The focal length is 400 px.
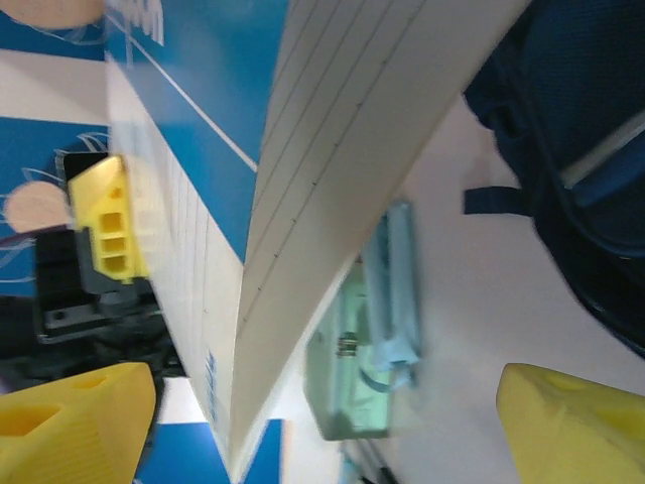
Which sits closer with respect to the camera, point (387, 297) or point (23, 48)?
point (387, 297)

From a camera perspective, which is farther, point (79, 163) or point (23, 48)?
point (23, 48)

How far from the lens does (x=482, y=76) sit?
28.5 centimetres

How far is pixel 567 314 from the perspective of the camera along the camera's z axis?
270mm

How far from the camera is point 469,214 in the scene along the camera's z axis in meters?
0.391

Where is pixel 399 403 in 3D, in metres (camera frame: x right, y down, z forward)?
(0.110, 0.223, 0.537)

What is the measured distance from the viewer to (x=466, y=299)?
1.286 feet

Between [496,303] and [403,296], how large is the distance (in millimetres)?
140

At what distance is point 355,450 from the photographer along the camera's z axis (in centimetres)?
68.3

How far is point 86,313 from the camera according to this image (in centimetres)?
22.4

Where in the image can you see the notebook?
(333,131)

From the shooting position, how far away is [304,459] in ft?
2.601

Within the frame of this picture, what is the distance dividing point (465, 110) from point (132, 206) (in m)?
0.346

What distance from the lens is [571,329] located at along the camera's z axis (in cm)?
26.6

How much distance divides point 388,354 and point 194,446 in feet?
1.415

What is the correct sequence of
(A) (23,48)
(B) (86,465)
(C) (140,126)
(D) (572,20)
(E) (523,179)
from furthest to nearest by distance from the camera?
1. (A) (23,48)
2. (E) (523,179)
3. (D) (572,20)
4. (C) (140,126)
5. (B) (86,465)

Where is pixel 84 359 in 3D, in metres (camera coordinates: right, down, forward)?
(-0.162, 0.082, 0.270)

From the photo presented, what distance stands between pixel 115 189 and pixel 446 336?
354mm
